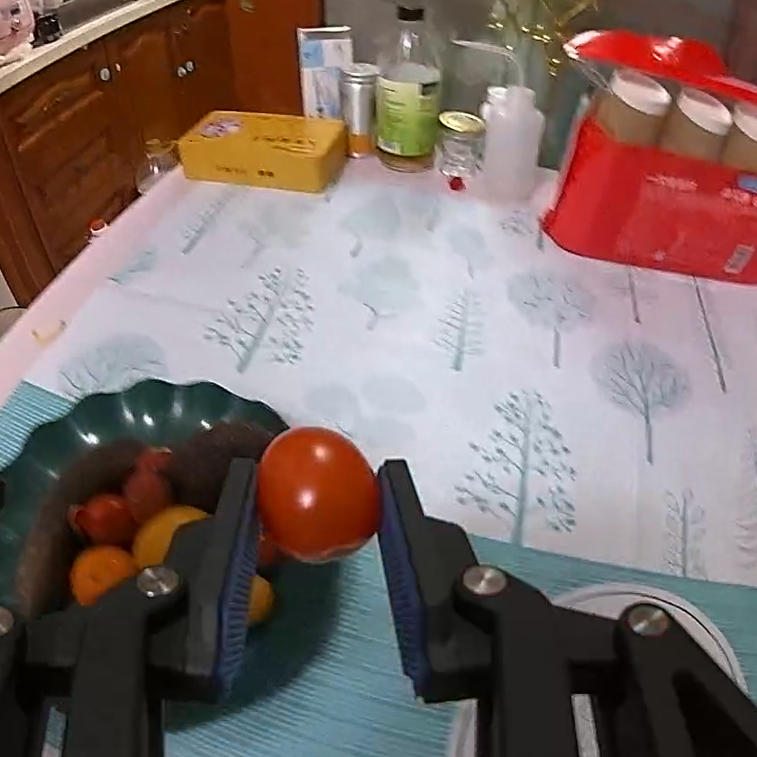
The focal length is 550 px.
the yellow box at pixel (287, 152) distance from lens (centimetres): 57.9
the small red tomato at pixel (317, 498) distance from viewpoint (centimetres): 10.5
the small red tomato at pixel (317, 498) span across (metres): 0.025
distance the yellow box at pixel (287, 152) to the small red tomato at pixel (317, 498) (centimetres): 52.8
